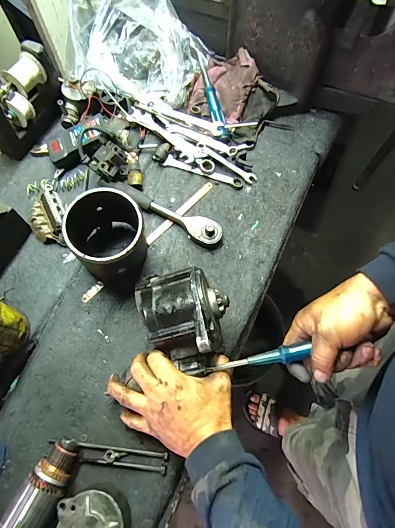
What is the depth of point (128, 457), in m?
0.406
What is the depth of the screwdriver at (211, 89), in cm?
59.3
